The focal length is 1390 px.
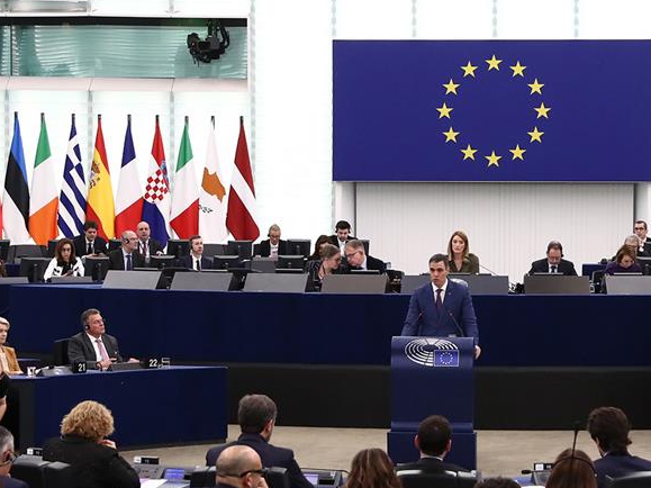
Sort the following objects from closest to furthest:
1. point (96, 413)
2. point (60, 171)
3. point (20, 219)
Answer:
1. point (96, 413)
2. point (20, 219)
3. point (60, 171)

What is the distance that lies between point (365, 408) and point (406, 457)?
2.75 m

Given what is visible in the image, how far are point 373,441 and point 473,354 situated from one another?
2.45 m

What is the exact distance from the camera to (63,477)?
737 cm

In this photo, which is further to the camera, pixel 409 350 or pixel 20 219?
pixel 20 219

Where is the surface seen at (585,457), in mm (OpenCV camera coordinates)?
(1089, 897, 5786)

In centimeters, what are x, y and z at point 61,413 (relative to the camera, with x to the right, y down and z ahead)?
(-231, 149, 1254)

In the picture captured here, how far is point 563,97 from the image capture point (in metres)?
22.7

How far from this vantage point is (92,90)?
1002 inches

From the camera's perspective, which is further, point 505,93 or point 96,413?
point 505,93

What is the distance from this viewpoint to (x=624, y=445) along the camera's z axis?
715 cm

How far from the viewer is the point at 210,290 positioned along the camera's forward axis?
1461cm

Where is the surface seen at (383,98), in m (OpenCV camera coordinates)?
(0.97, -2.42, 23.22)

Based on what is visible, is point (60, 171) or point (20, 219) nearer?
point (20, 219)

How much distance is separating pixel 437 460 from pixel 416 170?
1607cm

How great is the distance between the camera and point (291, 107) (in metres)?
24.5

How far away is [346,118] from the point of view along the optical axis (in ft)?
76.6

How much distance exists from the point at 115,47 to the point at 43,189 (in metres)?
4.34

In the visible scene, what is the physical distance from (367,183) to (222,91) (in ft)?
10.7

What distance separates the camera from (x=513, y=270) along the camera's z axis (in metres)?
23.6

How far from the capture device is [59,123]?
25.5 m

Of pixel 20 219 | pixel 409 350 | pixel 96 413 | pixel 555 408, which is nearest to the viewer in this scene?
pixel 96 413

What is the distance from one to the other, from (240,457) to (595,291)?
30.5 feet
